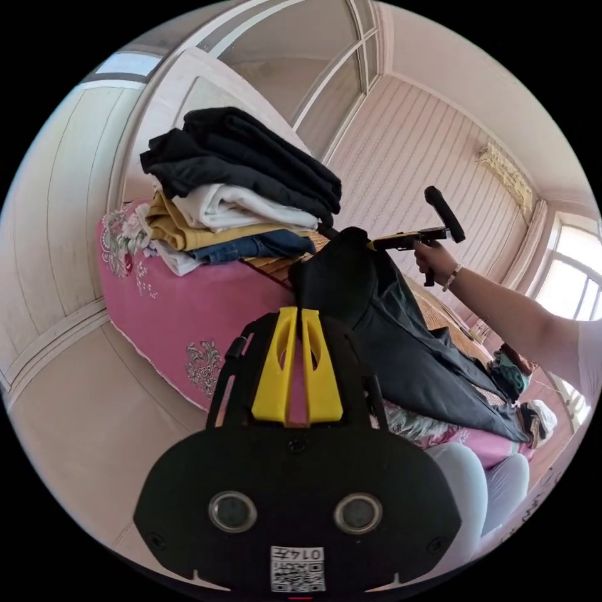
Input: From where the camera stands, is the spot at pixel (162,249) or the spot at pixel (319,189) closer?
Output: the spot at pixel (162,249)
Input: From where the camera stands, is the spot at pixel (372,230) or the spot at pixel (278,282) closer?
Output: the spot at pixel (278,282)
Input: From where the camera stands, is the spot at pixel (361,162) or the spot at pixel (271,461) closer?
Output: the spot at pixel (271,461)
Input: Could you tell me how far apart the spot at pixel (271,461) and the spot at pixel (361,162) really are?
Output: 307.9 centimetres
